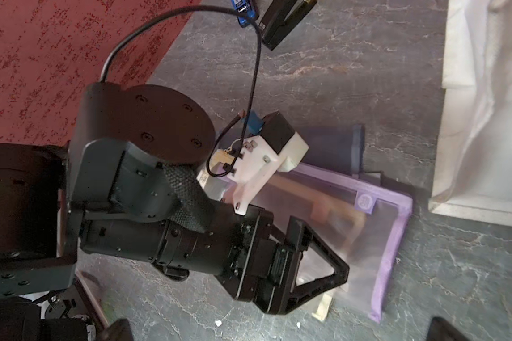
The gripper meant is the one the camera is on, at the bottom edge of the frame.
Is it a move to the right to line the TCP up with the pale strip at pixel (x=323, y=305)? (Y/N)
Y

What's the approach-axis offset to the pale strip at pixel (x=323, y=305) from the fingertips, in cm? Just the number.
16.3

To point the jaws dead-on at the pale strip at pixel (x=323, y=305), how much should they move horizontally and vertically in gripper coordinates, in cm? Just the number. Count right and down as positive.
[5.1, 17.5]

